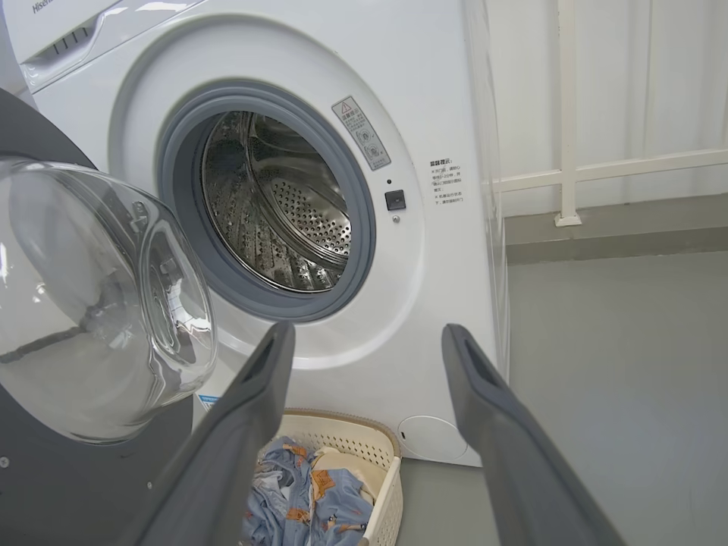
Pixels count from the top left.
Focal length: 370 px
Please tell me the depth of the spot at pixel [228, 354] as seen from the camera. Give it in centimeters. 63 centimeters
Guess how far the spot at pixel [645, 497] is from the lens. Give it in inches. 20 inches
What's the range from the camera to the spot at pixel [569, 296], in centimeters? 97 centimeters
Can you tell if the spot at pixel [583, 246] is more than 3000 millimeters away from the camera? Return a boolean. false
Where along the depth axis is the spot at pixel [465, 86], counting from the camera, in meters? 0.33 meters
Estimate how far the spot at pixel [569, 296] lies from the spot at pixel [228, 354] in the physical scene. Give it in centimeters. 84 centimeters
